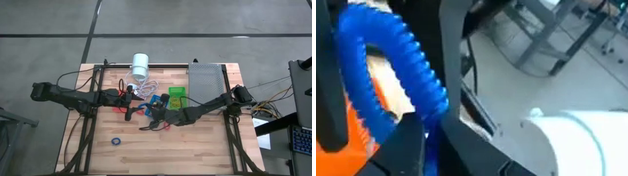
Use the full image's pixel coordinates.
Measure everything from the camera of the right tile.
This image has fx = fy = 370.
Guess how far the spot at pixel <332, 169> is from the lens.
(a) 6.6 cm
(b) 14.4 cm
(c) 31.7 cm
c
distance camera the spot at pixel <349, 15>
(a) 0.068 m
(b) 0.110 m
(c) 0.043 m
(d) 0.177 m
b
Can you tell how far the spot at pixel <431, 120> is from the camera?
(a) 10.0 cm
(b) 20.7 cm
a
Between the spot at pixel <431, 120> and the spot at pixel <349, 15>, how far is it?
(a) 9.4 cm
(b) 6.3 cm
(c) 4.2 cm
c
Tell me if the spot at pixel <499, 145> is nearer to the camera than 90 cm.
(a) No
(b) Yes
b
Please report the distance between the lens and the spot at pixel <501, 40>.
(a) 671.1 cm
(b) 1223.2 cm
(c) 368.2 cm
c
